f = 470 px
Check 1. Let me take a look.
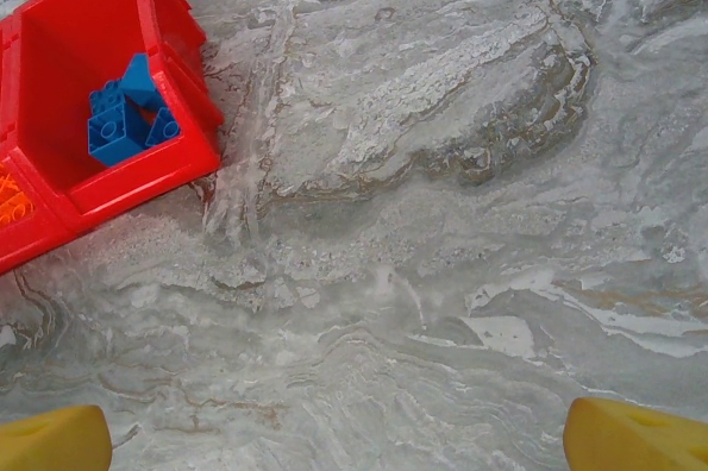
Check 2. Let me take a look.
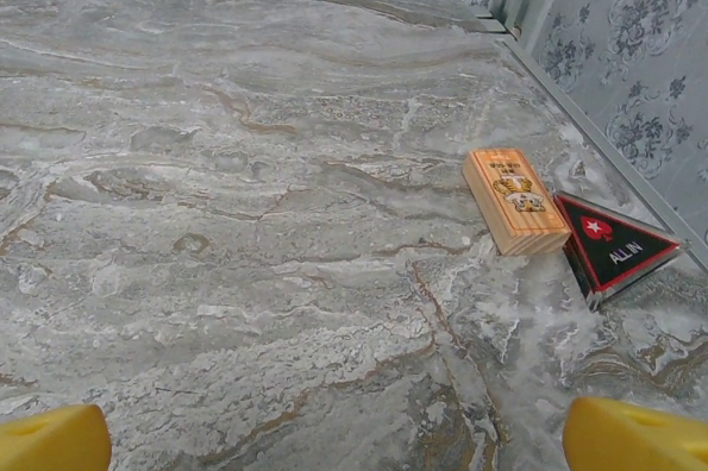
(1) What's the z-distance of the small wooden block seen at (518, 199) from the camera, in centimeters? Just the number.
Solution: 21.8
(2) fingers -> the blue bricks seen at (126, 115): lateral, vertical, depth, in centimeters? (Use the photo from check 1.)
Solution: 15.1 to the left, 1.6 up, 28.0 forward
